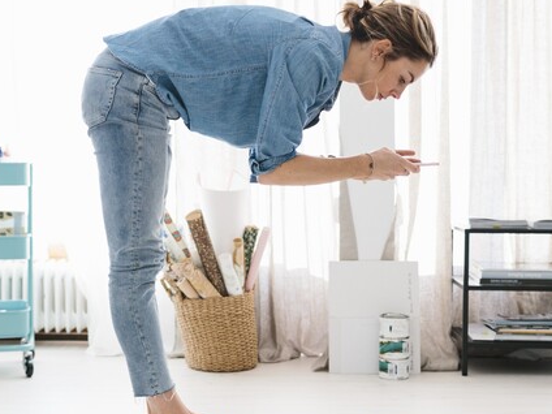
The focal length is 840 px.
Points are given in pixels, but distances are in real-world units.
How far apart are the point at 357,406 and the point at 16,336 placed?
47.2 inches

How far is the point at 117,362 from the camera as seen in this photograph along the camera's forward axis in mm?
3098

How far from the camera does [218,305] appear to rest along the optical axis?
2.95m

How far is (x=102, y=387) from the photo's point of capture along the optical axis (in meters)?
2.71

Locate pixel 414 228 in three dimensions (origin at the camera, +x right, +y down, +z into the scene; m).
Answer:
(0.51, 0.08, 3.17)

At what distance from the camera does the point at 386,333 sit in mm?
2889

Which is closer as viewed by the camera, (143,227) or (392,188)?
(143,227)

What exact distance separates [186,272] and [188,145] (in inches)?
22.4

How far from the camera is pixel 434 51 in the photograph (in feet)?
5.90

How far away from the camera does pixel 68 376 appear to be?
113 inches

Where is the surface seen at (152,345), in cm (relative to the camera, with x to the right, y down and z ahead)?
(-27, 31, 186)

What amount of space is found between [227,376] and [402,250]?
2.64 feet

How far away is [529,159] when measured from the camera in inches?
126

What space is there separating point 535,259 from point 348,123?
2.85 ft

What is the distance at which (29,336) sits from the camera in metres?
2.90

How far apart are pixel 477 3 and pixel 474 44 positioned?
154 mm

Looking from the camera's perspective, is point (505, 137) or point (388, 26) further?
point (505, 137)

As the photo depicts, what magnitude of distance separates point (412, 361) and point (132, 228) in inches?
58.6

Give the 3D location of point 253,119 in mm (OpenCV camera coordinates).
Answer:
(-49, -187, 1804)

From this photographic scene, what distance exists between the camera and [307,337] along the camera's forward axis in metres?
3.21

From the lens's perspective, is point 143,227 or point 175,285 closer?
point 143,227
